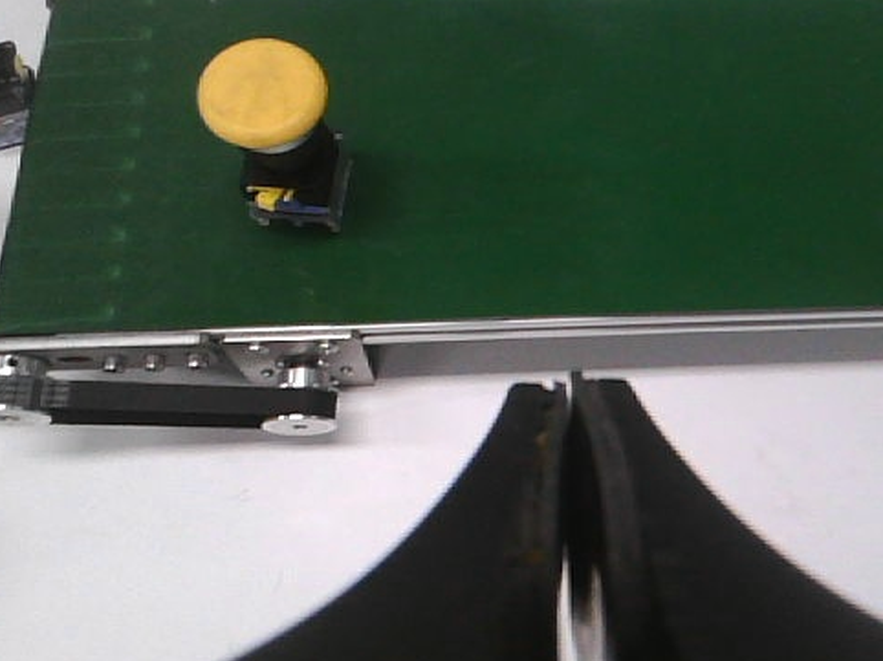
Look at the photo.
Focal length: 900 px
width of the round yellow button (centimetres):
3.8
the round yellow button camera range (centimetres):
27.6
